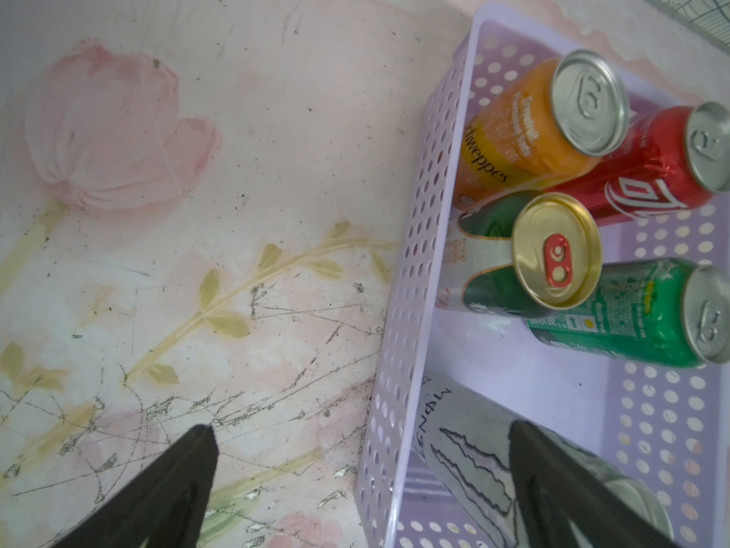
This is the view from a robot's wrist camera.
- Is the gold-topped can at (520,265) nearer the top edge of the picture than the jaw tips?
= yep
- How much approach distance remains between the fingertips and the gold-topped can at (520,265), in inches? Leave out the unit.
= 2.7
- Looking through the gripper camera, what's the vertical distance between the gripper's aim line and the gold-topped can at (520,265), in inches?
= 0.9 up
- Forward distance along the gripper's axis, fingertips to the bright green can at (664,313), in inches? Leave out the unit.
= 3.4
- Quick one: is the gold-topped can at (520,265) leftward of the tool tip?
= nope
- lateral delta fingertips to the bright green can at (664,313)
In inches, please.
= 6.9 right
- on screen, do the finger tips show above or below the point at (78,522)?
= above
